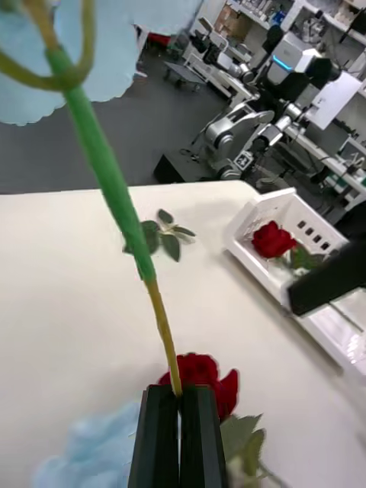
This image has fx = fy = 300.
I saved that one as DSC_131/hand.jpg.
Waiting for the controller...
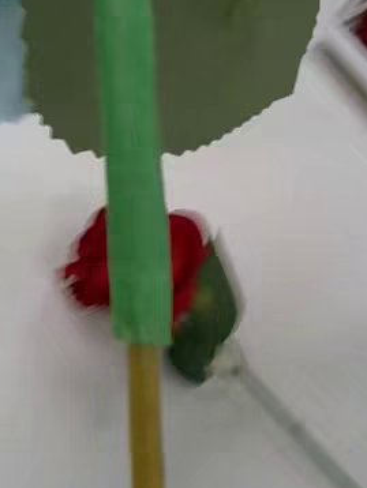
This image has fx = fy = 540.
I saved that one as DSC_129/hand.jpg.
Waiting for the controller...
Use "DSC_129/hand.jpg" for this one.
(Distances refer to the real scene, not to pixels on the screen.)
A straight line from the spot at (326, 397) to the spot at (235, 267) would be 12.7 cm long.
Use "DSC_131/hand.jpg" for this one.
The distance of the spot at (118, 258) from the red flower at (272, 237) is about 33.1 cm.
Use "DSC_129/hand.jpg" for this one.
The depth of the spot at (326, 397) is 42.8 cm.
